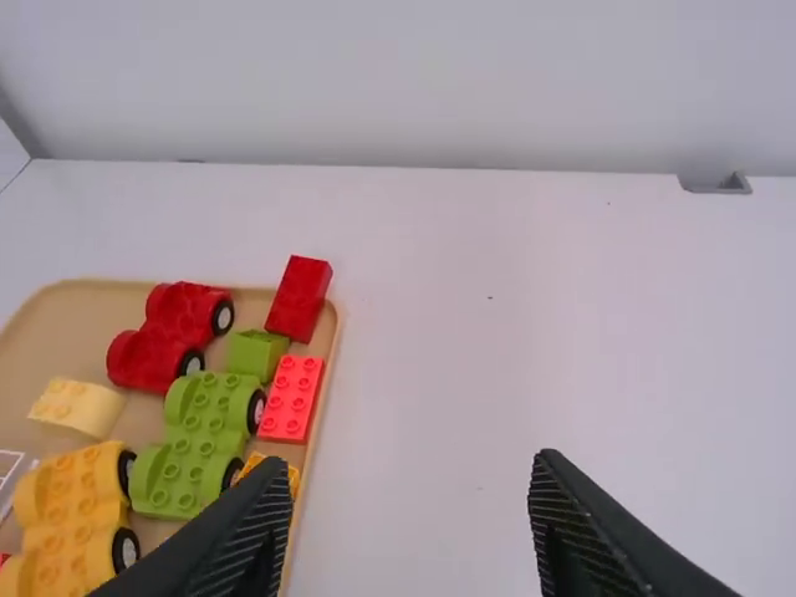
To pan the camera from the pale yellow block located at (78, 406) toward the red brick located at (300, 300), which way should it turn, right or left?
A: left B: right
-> B
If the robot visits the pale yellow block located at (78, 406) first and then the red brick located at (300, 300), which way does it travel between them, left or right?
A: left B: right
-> B
